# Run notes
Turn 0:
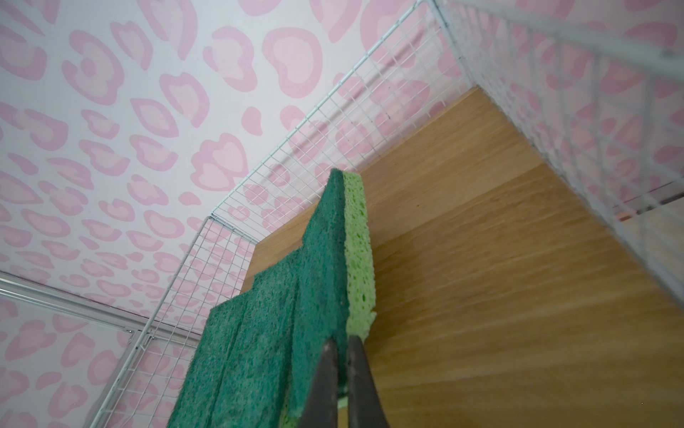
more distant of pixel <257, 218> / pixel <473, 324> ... pixel <257, 218>
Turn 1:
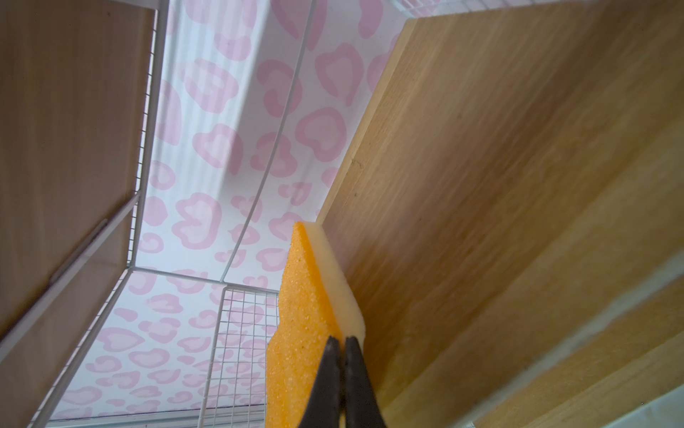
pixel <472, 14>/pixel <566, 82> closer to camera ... pixel <566, 82>
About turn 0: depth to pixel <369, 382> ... 7 cm
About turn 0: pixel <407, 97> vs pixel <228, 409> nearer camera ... pixel <228, 409>
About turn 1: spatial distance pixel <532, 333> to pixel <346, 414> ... 6 cm
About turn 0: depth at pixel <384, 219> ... 17 cm
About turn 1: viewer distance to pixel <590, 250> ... 6 cm
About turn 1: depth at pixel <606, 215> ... 6 cm
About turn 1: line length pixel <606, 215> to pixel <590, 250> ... 1 cm
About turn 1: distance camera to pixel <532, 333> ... 7 cm
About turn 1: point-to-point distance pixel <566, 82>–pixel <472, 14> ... 7 cm
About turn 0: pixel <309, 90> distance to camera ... 31 cm
